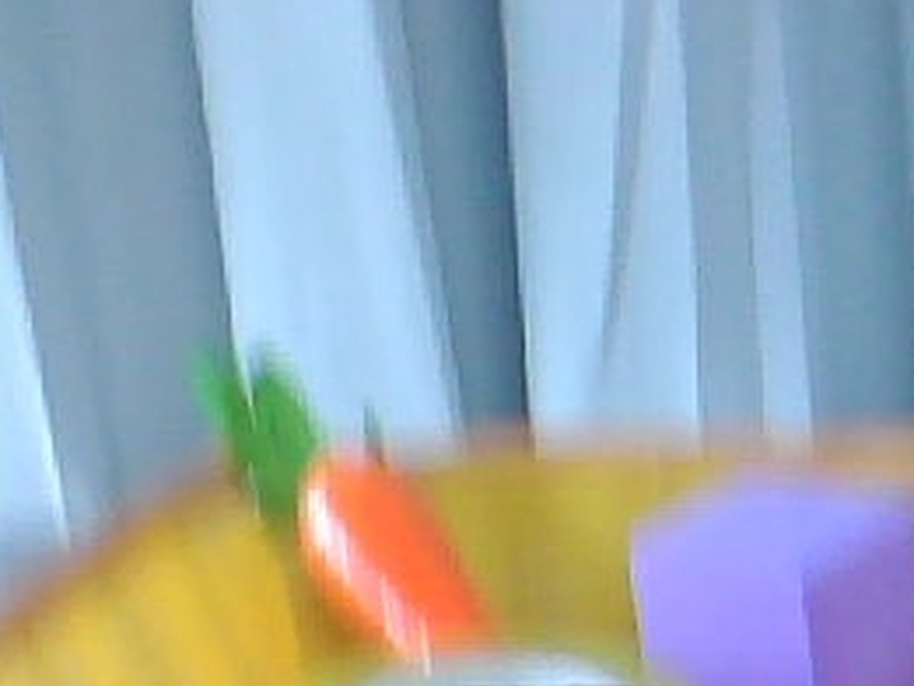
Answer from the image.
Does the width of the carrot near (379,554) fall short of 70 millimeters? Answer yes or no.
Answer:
Yes
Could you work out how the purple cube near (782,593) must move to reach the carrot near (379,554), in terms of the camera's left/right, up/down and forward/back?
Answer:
Left 112 millimeters; up 2 millimeters; forward 85 millimeters
